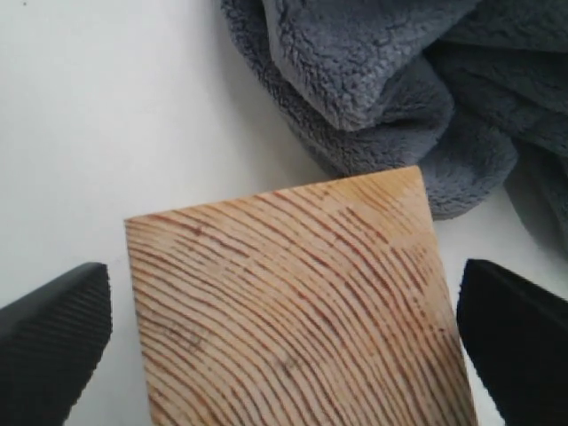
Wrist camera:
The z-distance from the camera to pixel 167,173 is 0.19 m.
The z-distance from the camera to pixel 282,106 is 0.16 m.
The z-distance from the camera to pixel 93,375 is 0.18 m.
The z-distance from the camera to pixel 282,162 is 0.19 m.
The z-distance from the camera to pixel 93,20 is 0.19 m.
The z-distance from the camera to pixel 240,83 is 0.20 m.
